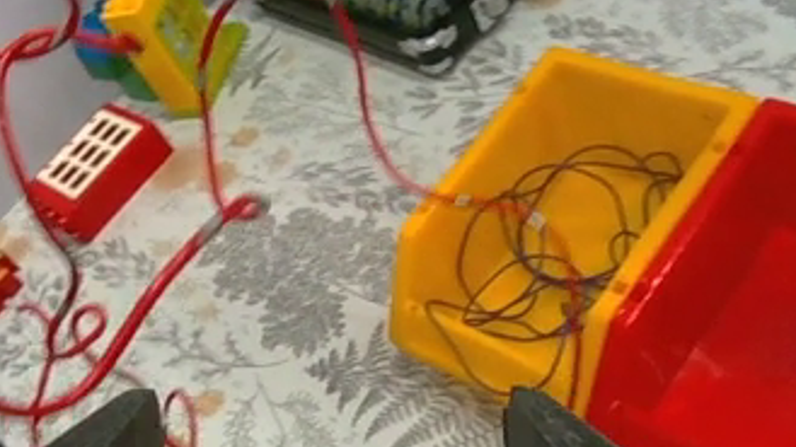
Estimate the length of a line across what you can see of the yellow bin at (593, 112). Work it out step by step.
True size ≈ 18.2 cm
Edge pixels: (459, 377), (635, 68)
Size in pixels = √((635 − 459)² + (377 − 68)²) = 356 px
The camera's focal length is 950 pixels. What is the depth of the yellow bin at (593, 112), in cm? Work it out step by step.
Depth = focal length × true size ÷ size in pixels = 950 × 18.2 ÷ 356 = 48.6 cm
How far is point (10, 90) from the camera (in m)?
0.787
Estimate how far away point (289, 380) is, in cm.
55.7
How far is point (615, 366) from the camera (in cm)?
41.5
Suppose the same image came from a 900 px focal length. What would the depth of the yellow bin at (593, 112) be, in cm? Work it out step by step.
Depth = focal length × true size ÷ size in pixels = 900 × 18.2 ÷ 356 = 46.0 cm
